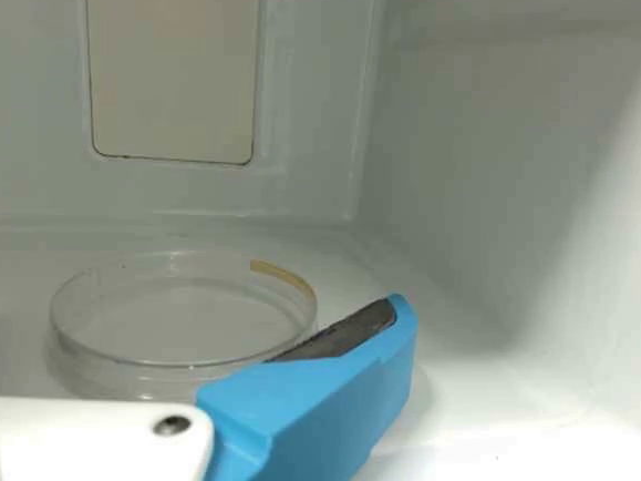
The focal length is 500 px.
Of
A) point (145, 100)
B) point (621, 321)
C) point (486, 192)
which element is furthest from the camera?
point (145, 100)

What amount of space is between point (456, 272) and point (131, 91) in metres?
0.226

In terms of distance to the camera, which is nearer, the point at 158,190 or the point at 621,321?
the point at 621,321

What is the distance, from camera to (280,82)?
0.331 m

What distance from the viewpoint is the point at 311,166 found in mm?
353

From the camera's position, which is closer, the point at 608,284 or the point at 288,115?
the point at 608,284

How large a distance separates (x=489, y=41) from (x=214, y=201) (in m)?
0.203

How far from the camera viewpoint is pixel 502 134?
225 mm

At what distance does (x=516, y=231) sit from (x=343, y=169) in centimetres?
16.6

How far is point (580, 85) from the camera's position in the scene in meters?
0.184

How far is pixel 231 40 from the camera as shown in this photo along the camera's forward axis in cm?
31.5

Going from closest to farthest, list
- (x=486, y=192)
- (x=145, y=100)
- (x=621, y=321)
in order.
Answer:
(x=621, y=321)
(x=486, y=192)
(x=145, y=100)

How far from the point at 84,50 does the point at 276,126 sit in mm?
122

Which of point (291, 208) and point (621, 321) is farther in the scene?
point (291, 208)

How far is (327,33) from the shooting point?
12.77 inches

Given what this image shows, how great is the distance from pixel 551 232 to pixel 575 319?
3.5 cm

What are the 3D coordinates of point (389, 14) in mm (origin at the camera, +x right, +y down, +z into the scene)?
(43, -142, 319)

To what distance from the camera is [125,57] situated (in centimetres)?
30.8

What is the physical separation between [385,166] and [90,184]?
19.5cm

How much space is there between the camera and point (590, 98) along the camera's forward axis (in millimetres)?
180

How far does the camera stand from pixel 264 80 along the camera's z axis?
0.329 m

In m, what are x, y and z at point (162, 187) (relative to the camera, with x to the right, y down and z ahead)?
(-0.107, -0.035, 0.341)

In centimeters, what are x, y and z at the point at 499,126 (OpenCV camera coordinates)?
(8.1, -5.1, 22.7)
